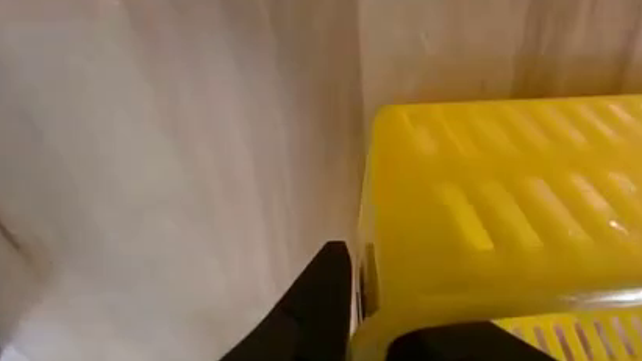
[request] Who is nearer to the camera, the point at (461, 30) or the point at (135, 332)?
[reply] the point at (461, 30)
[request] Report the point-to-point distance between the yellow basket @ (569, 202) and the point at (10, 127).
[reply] approx. 116 millimeters
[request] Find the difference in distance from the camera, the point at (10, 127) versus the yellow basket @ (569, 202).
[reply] approx. 24 millimeters
